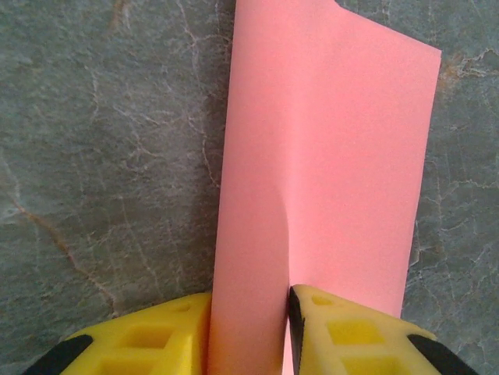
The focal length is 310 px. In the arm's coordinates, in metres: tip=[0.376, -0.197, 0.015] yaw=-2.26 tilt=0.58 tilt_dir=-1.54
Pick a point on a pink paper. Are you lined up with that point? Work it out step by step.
Pink paper: at (331, 91)
Spot straight below the gripper: (249, 302)
Error right in the picture ≈ 0.030 m
Error up in the picture ≈ 0.065 m
Picture right, in the arm's axes = (cos(yaw), sin(yaw)) = (cos(-2.26), sin(-2.26)) = (-0.636, -0.772)
Picture up, in the arm's axes = (-sin(yaw), cos(yaw)) = (0.772, -0.636)
Move = error right * picture right + error up * picture up = 0.030 * (-0.636, -0.772) + 0.065 * (0.772, -0.636) = (0.031, -0.065) m
New position = tip + move = (0.376, -0.197) + (0.031, -0.065) = (0.407, -0.262) m
Distance to move = sqrt(0.031^2 + (-0.065)^2) = 0.072 m
Lined up (within 0.02 m)? 0.072 >= 0.02, so no
